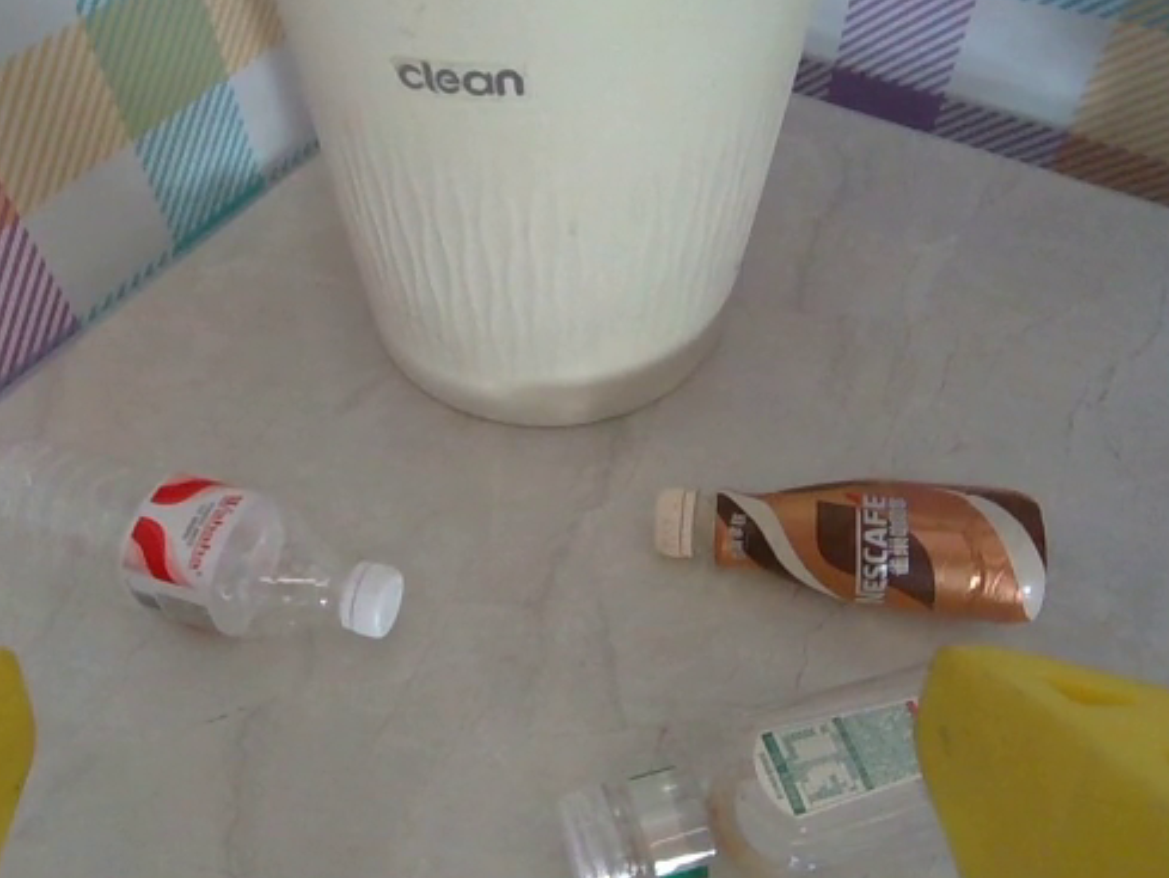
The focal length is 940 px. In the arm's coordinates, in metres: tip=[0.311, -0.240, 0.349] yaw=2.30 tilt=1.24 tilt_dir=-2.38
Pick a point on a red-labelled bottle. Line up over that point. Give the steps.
Red-labelled bottle: pixel (204, 553)
Spot straight below the gripper: below the picture
Error right in the picture: about -0.139 m
Error up in the picture: about 0.187 m
Picture right, in the arm's axes = (cos(yaw), sin(yaw)) = (cos(2.30), sin(2.30)) = (-0.666, 0.746)
Picture up, in the arm's axes = (-sin(yaw), cos(yaw)) = (-0.746, -0.666)
Move = error right * picture right + error up * picture up = -0.139 * (-0.666, 0.746) + 0.187 * (-0.746, -0.666) = (-0.047, -0.228) m
Goal = tip + move = (0.311, -0.240) + (-0.047, -0.228) = (0.264, -0.468) m
Distance to move = sqrt((-0.047)^2 + (-0.228)^2) = 0.233 m
Lined up already (within 0.02 m)? 0.233 >= 0.02, so no
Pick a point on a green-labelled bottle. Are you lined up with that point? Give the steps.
Green-labelled bottle: pixel (766, 809)
Spot straight below the gripper: below the picture
Error right in the picture: about 0.083 m
Error up in the picture: about 0.077 m
Picture right, in the arm's axes = (cos(yaw), sin(yaw)) = (cos(2.30), sin(2.30)) = (-0.666, 0.746)
Picture up, in the arm's axes = (-sin(yaw), cos(yaw)) = (-0.746, -0.666)
Move = error right * picture right + error up * picture up = 0.083 * (-0.666, 0.746) + 0.077 * (-0.746, -0.666) = (-0.113, 0.011) m
Goal = tip + move = (0.311, -0.240) + (-0.113, 0.011) = (0.198, -0.229) m
Distance to move = sqrt((-0.113)^2 + 0.011^2) = 0.114 m
Lined up (within 0.02 m)? 0.114 >= 0.02, so no
